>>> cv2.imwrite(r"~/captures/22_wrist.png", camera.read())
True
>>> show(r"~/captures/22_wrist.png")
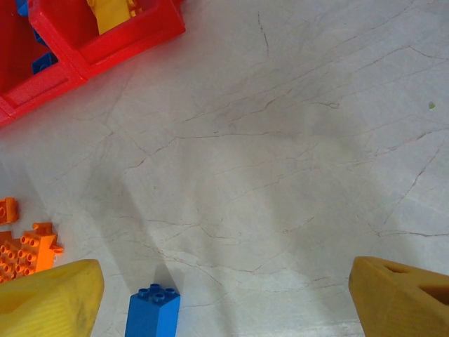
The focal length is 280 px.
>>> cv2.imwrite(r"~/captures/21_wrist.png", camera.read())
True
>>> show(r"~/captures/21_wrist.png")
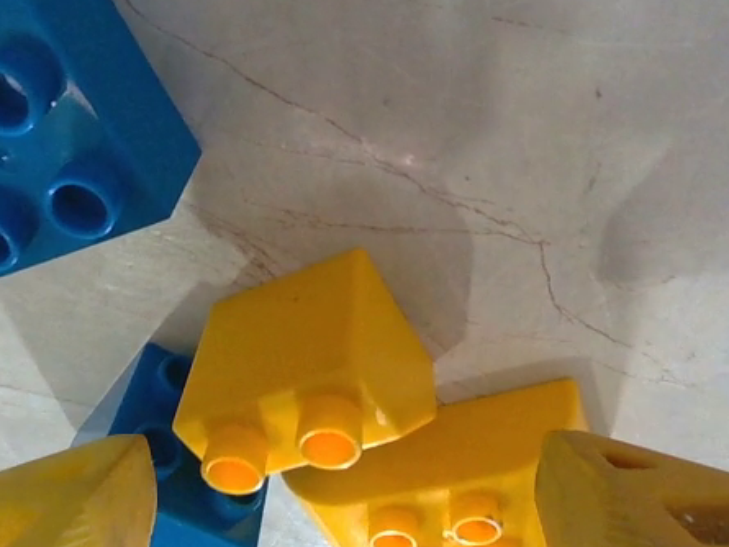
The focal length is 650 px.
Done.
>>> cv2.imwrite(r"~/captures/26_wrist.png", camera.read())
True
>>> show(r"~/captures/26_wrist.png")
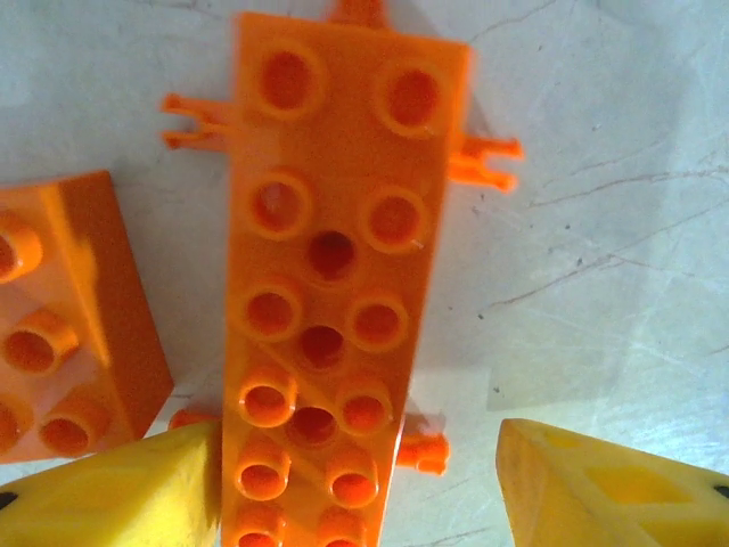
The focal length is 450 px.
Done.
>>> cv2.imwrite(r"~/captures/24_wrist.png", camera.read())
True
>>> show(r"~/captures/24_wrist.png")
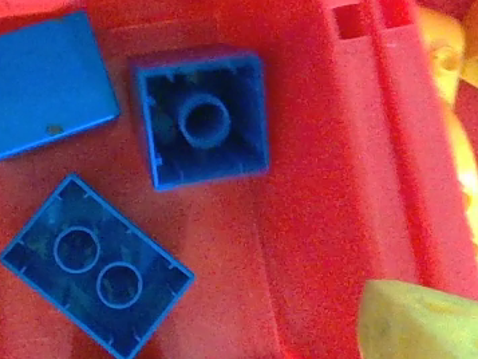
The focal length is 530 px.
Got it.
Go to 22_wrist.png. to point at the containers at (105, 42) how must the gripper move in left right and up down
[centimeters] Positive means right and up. [-11.2, +6.6]
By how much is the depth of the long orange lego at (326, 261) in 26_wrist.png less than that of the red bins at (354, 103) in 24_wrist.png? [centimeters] 3.8
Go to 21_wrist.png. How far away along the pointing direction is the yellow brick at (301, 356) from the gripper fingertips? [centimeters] 0.9
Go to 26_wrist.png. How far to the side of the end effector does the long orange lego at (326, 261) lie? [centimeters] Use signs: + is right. -0.6
